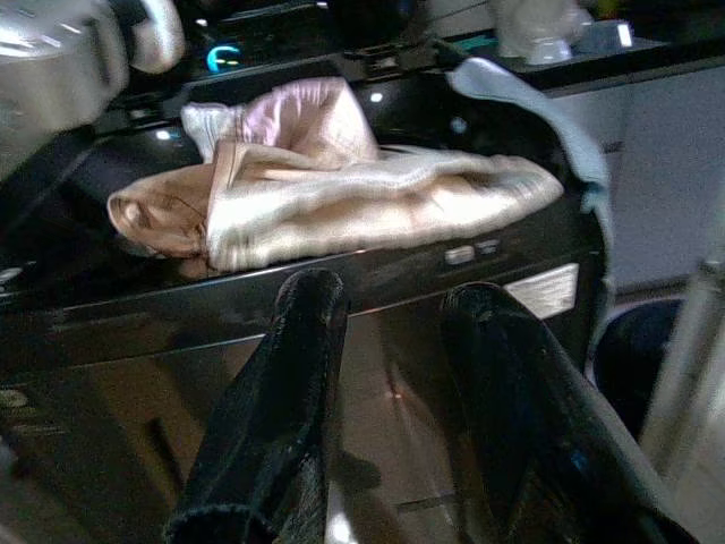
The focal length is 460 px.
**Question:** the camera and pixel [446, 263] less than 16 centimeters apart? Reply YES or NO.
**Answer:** NO.

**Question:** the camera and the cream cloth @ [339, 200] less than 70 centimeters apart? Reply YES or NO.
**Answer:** YES.

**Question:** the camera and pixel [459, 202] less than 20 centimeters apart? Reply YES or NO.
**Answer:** NO.

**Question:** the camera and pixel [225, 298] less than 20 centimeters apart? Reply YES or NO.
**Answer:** NO.

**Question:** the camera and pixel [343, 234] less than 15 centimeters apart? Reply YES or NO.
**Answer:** NO.

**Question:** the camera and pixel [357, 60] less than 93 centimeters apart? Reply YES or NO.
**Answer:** YES.

